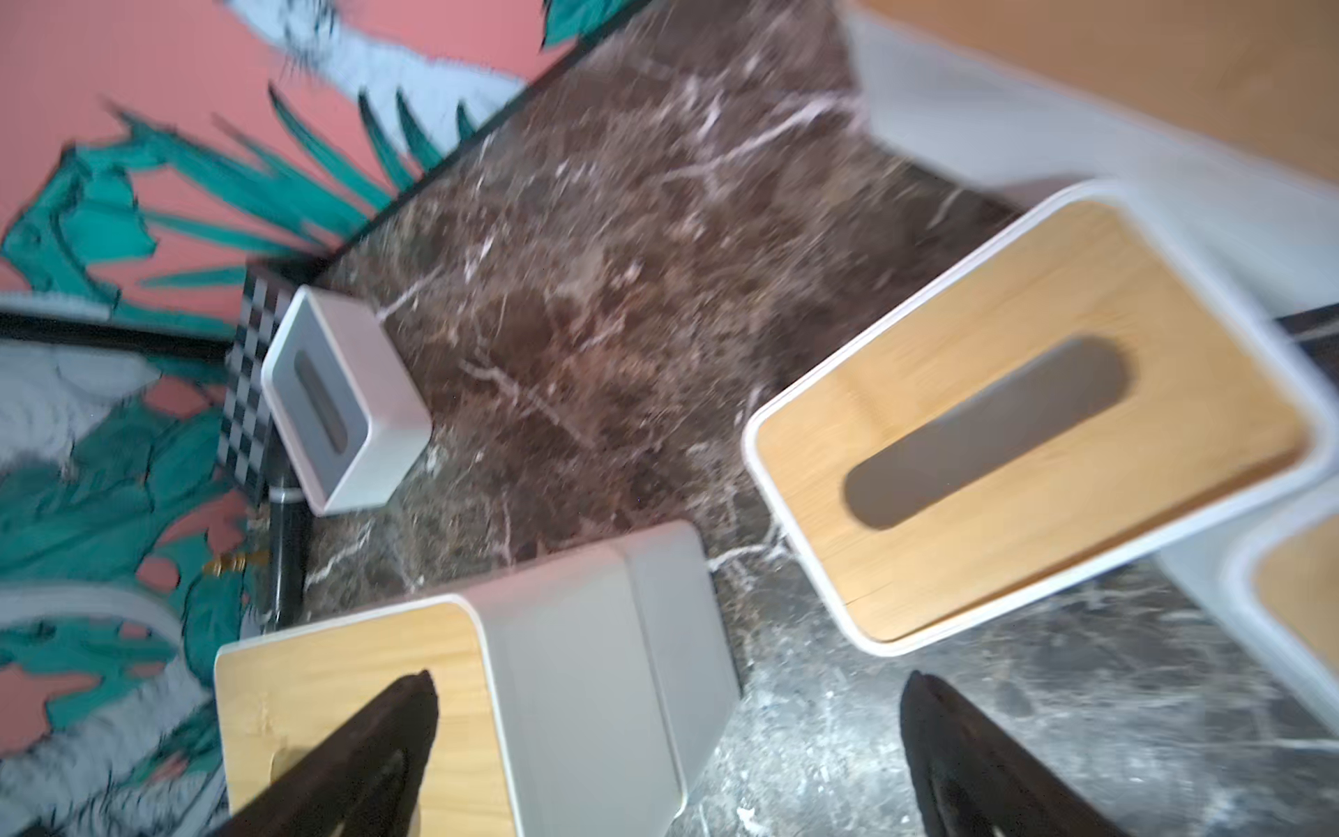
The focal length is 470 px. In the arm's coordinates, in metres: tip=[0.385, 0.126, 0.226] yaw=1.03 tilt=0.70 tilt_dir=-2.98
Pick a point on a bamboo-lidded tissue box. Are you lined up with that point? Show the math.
Bamboo-lidded tissue box: pixel (1076, 405)
Where the gripper would land, going straight down: (814, 558)
Offset right in the image ≈ 0.101 m
Offset up in the image ≈ 0.067 m
Image right, in the arm's axes = (cos(yaw), sin(yaw)) = (cos(1.03), sin(1.03)) = (0.515, 0.857)
Image up, in the arm's axes = (-sin(yaw), cos(yaw)) = (-0.857, 0.515)
Move = offset right · image right + offset up · image up = 0.101 · (0.515, 0.857) + 0.067 · (-0.857, 0.515) = (-0.005, 0.121) m
New position = tip + move = (0.385, 0.126) + (-0.005, 0.121) = (0.380, 0.247) m
Distance to move = √((-0.005)² + 0.121²) = 0.121 m
Lined up (within 0.02 m)? 0.121 ≥ 0.02, so no
